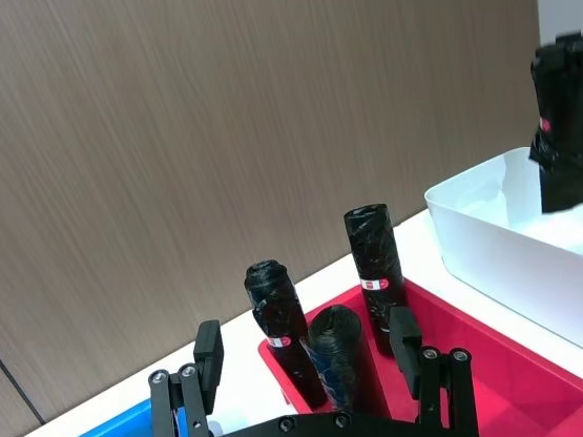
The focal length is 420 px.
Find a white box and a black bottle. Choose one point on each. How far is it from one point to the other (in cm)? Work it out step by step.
White box: at (549, 266), depth ~ 37.7 cm
Black bottle: at (367, 223), depth ~ 40.7 cm
Gap in the image plane ~ 16.8 cm
Depth gap = 40.7 - 37.7 = 3.0 cm
Distance = sqrt(gap in the image plane**2 + depth gap**2) = sqrt(16.8**2 + 3.0**2) = 17.1 cm
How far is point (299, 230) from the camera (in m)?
0.64
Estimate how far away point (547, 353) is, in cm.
40.2
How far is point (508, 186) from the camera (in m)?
0.58
